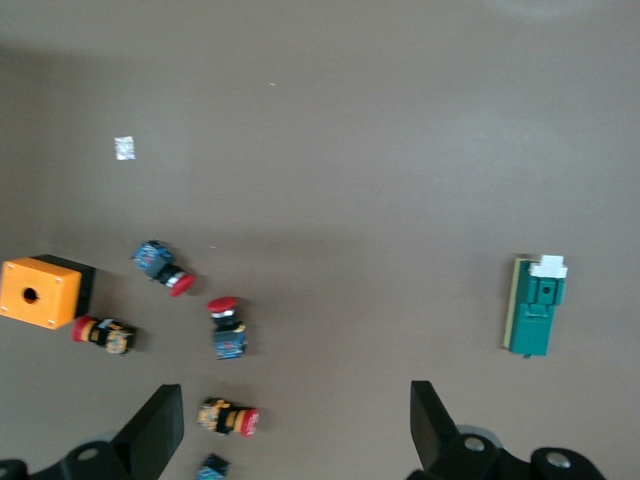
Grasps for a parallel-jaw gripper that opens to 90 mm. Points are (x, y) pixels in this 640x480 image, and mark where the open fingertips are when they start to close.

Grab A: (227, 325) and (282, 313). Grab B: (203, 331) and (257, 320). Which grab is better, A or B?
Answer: B

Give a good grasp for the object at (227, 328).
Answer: [[210, 328], [251, 322]]

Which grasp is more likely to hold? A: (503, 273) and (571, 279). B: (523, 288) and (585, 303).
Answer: A

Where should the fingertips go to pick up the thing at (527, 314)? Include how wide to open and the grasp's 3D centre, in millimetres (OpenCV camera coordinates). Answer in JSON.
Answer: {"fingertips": [[500, 300], [563, 306]], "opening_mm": 79, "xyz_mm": [264, 74, 487]}

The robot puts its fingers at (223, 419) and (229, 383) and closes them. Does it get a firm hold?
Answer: No

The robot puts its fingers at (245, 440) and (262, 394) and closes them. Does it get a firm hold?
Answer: Yes

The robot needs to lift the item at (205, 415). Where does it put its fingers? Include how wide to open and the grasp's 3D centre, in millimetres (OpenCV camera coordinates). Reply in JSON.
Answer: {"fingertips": [[201, 403], [260, 423]], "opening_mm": 88, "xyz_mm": [-132, 241, 549]}

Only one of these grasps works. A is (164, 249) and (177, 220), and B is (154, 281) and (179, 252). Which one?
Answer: B

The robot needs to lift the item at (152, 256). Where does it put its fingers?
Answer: [[151, 288], [182, 243]]

